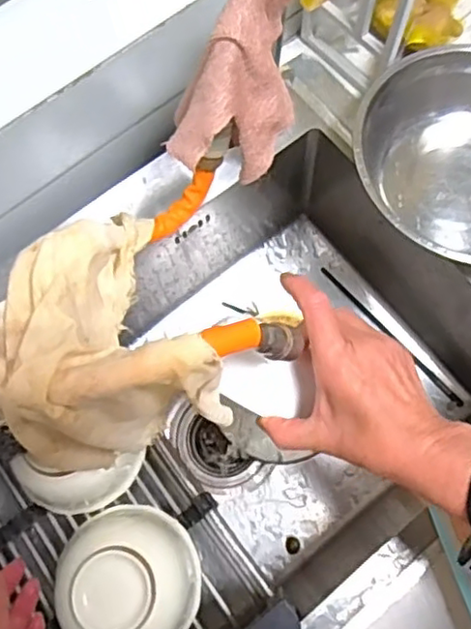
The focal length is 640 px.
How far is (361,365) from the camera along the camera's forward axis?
406 millimetres

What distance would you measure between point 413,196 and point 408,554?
0.335m

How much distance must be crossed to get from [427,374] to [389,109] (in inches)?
13.22

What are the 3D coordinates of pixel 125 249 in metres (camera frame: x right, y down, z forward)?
(-0.074, -0.044, 0.428)

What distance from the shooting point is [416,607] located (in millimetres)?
542

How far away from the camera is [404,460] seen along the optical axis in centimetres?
39.2

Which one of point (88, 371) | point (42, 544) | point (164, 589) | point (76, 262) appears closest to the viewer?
point (88, 371)

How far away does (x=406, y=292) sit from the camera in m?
0.819

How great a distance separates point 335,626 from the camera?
21.07 inches

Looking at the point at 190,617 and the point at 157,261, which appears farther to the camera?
the point at 157,261

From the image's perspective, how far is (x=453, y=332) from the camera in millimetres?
797

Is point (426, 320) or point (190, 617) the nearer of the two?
point (190, 617)

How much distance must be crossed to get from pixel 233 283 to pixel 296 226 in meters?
0.113

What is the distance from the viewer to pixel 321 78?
0.685 metres

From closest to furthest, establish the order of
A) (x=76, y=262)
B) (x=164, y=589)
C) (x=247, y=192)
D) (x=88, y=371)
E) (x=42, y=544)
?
1. (x=88, y=371)
2. (x=76, y=262)
3. (x=164, y=589)
4. (x=42, y=544)
5. (x=247, y=192)

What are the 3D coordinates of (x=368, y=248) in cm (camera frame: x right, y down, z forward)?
(17.3, -8.7, 81.8)

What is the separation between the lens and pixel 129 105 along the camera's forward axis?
84.9cm

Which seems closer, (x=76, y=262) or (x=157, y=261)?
(x=76, y=262)

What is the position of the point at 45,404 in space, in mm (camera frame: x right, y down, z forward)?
(-99, 46, 340)

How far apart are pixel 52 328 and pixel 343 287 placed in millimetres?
513

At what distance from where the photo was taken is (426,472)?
1.262ft

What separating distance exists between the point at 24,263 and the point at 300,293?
0.586 feet

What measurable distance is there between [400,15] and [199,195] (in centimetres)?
26.8
